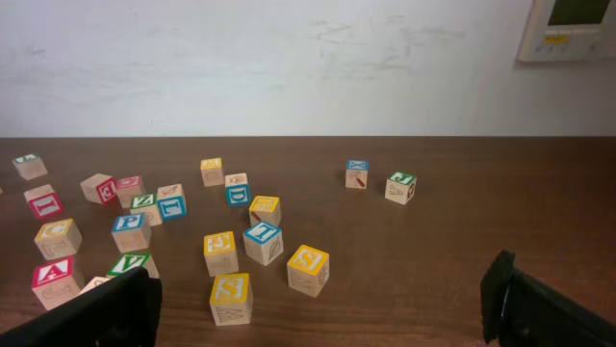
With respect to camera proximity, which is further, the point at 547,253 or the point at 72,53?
the point at 72,53

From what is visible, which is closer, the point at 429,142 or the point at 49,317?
the point at 49,317

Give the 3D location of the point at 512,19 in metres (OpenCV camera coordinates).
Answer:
(0.353, -0.260, 0.527)

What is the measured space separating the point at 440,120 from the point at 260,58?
0.374 m

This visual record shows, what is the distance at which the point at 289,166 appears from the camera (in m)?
0.545

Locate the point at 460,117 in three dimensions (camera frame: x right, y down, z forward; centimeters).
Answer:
(30.9, -11.0, 61.9)

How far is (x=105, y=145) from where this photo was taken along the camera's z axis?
0.642 meters

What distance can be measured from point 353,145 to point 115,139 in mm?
507

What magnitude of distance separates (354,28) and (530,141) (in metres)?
0.412

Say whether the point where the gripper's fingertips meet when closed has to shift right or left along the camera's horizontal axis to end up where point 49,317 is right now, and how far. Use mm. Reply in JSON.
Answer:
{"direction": "left", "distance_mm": 51}

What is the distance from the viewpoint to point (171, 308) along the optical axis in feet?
0.968

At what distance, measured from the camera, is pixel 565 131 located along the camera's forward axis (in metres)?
0.622

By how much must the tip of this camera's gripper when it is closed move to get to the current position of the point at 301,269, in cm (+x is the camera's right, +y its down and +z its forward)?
(-0.3, 5.4, 19.1)

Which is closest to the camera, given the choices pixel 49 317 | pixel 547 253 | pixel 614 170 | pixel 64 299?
pixel 49 317

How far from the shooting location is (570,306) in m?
0.066

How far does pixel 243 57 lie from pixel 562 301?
59.6 cm

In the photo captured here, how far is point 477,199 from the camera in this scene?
0.442 m

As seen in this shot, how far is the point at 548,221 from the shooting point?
39.5 centimetres

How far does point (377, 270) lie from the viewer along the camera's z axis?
1.090ft

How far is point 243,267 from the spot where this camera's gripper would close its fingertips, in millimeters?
261

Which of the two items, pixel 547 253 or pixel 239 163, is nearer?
pixel 547 253

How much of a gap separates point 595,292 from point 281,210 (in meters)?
0.345

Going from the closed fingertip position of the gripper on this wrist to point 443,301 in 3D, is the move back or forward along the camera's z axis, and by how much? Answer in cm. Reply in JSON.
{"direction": "forward", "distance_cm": 20.0}

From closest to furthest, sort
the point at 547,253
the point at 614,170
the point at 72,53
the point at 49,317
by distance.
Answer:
the point at 49,317
the point at 547,253
the point at 614,170
the point at 72,53

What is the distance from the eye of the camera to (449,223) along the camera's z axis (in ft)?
1.305

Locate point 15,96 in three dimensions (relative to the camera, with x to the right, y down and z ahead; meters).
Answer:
(-0.606, -0.158, 0.648)

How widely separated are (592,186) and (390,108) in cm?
33.8
